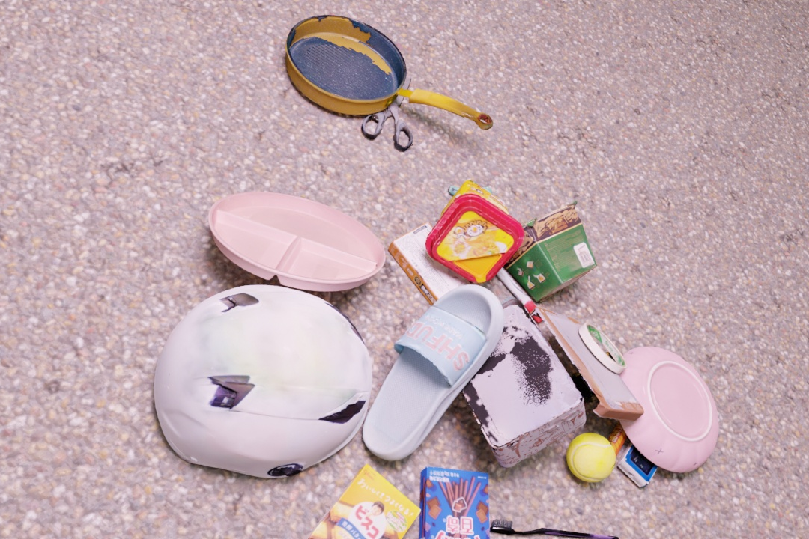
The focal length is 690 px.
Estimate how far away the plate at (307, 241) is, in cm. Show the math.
Edges: (208, 215), (381, 268)
Actual size ≈ 23.5 cm
Size in the image = √((381 − 208)² + (268 − 215)²) = 181 px
Depth = focal length × actual size / size in the image = 690 × 23.5 / 181 = 89.6 cm
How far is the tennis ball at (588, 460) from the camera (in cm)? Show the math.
Edges: (565, 456), (616, 456)
Actual size ≈ 6.9 cm
Size in the image = 616 − 565 = 51 px
Depth = focal length × actual size / size in the image = 690 × 6.9 / 51 = 93.4 cm
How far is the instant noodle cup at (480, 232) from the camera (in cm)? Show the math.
Edges: (498, 200), (451, 270)
Actual size ≈ 12.3 cm
Size in the image = √((498 − 451)² + (270 − 200)²) = 84 px
Depth = focal length × actual size / size in the image = 690 × 12.3 / 84 = 101.0 cm
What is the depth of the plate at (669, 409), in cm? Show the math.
Edges: (669, 351), (669, 471)
Actual size ≈ 17.6 cm
Size in the image = 471 − 351 = 120 px
Depth = focal length × actual size / size in the image = 690 × 17.6 / 120 = 101.2 cm
